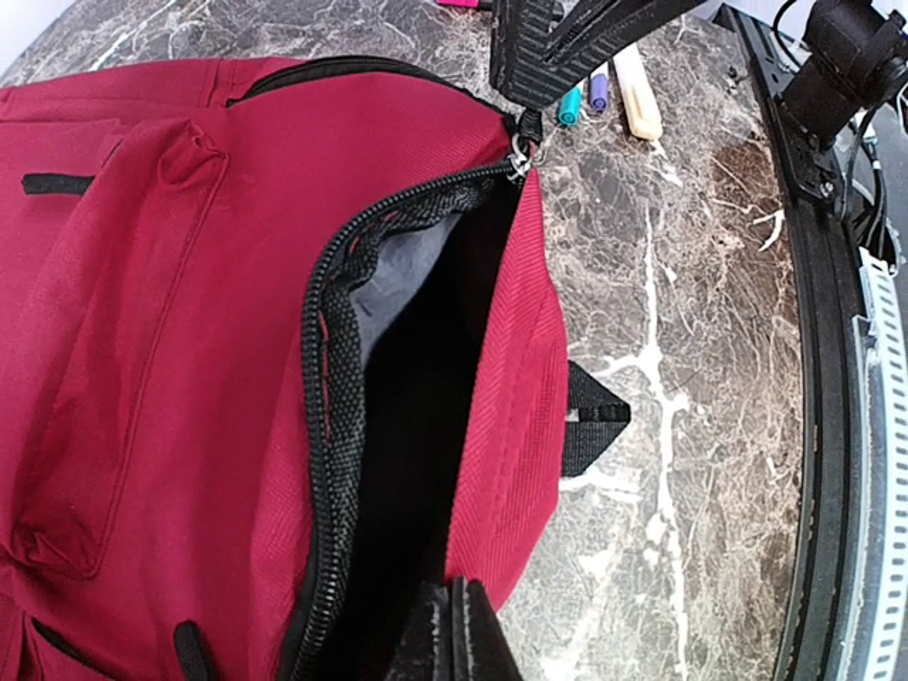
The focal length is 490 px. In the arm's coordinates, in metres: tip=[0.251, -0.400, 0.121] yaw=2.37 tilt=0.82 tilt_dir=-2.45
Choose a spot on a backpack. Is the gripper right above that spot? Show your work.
Backpack: at (288, 447)
Spot straight below the gripper: (424, 567)
Error right in the picture ≈ -0.037 m
Error up in the picture ≈ 0.034 m
Picture right, in the arm's axes = (cos(yaw), sin(yaw)) = (cos(2.37), sin(2.37)) = (-0.717, 0.697)
Picture up, in the arm's axes = (-sin(yaw), cos(yaw)) = (-0.697, -0.717)
Move = error right × picture right + error up × picture up = -0.037 × (-0.717, 0.697) + 0.034 × (-0.697, -0.717) = (0.003, -0.050) m
Target = tip + move = (0.251, -0.400) + (0.003, -0.050) = (0.254, -0.450) m
Length of the move = √(0.003² + (-0.050)²) = 0.050 m
Lined up (within 0.02 m)? 0.050 ≥ 0.02, so no
